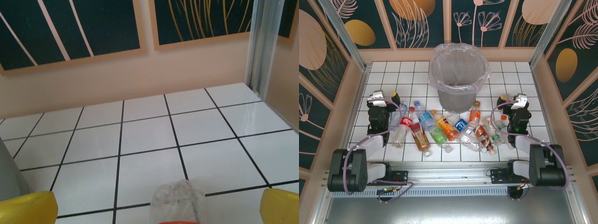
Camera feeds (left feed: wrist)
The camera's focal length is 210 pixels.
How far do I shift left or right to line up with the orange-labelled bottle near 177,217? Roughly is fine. 20 millimeters to the right
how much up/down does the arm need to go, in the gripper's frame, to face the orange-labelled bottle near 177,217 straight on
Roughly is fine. 88 millimeters down
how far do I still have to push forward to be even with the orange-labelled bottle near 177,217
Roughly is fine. approx. 63 millimeters
